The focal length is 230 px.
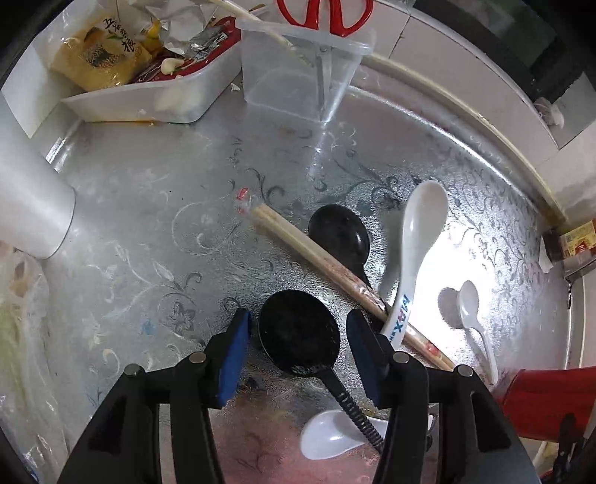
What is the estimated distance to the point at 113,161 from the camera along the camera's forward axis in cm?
14.2

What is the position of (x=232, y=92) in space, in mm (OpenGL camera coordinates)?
(-65, 163, -180)

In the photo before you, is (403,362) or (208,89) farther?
(208,89)

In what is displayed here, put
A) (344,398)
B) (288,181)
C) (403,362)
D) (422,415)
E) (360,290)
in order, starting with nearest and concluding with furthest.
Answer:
(422,415) < (403,362) < (344,398) < (360,290) < (288,181)

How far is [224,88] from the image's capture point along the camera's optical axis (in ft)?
0.577

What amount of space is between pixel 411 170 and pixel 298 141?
0.108 m

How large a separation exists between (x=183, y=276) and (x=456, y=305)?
8.30 inches

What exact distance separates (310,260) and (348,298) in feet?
0.119

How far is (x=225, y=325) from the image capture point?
12.7cm

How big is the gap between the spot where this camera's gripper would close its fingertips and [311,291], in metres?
0.019

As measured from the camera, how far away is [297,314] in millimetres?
120

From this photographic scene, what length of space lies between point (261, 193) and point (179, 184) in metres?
0.063

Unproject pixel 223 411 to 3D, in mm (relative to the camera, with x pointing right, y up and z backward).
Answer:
(-45, -97, -112)

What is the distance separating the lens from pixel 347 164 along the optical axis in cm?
17.3

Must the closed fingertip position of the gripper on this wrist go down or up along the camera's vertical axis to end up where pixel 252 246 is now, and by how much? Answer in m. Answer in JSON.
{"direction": "up", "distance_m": 0.040}

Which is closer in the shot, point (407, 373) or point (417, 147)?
point (407, 373)

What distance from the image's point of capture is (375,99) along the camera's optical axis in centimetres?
20.9

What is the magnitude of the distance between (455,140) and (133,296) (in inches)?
14.81

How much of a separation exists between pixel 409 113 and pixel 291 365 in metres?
0.287

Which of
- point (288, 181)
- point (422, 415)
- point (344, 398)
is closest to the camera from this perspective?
point (422, 415)

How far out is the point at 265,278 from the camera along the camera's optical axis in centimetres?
13.9

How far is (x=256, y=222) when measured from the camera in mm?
148

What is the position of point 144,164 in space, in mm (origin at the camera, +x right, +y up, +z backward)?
(-125, 75, -146)

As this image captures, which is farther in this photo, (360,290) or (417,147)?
(417,147)

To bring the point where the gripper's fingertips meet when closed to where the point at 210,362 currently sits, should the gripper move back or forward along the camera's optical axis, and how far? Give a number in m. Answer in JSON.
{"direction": "back", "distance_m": 0.056}

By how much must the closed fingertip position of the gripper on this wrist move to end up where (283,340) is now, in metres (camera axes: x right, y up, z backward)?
(-0.007, -0.011, 0.014)

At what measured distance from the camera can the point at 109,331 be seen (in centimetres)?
11.0
